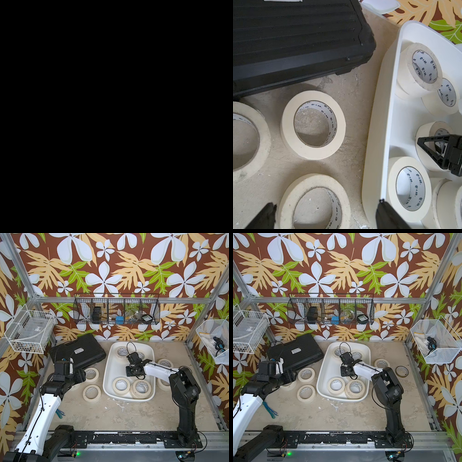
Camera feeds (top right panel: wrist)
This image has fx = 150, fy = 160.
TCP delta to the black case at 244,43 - 5 inches to the left, 3 inches up, 7 inches forward.
